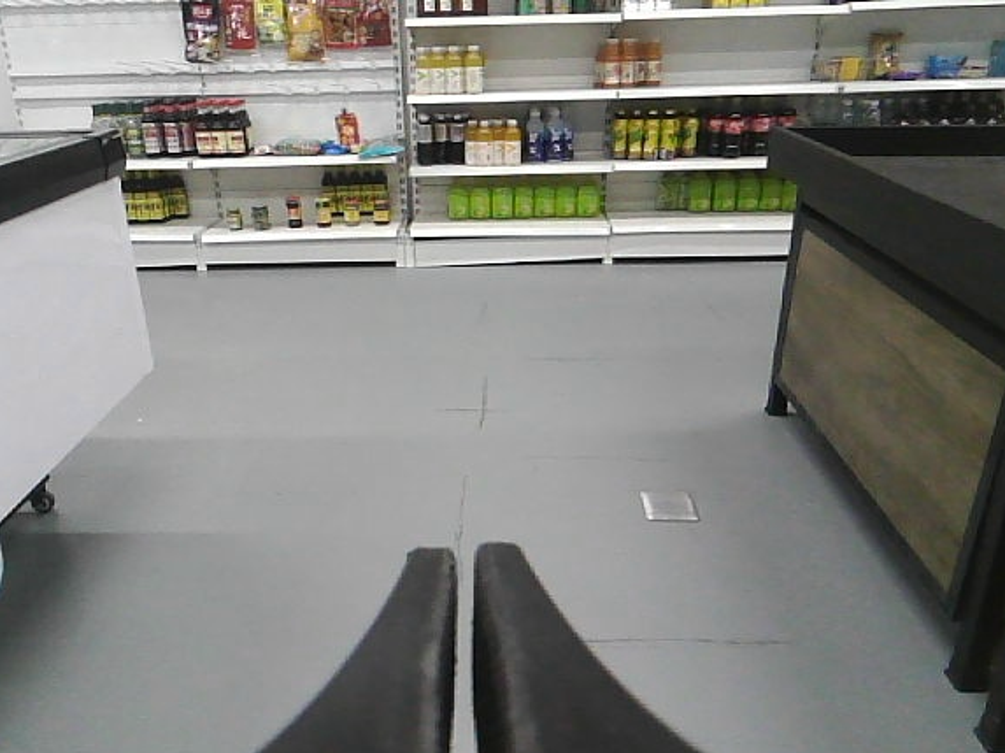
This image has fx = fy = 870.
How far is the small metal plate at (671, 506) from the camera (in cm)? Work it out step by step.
Actual size: about 11.7 cm
Opposite edges: (642, 506), (695, 506)
Size in pixels = 695 - 642 = 53 px
Depth = focal length * actual size / size in pixels = 870 * 11.7 / 53 = 192.1 cm
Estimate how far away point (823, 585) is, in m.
1.67
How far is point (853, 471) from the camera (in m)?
1.82
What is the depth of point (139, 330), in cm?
186.2
